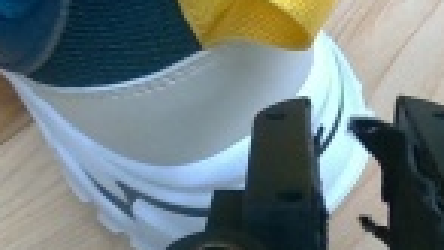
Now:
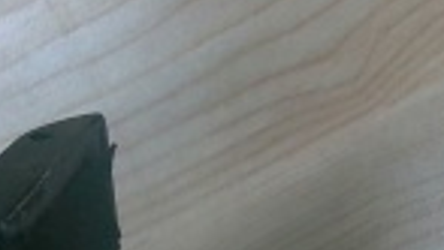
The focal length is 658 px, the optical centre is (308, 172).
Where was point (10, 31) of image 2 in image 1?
out of view
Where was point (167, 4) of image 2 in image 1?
out of view
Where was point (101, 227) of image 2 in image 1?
on the gripper
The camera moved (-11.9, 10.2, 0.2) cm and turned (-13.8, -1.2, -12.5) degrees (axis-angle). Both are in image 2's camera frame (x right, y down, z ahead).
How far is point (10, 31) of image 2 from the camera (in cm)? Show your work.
In image 1: out of view, so can't triangulate
Depth ~ 16.4 cm
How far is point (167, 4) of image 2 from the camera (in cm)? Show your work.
In image 1: out of view, so can't triangulate
Depth ~ 16.7 cm
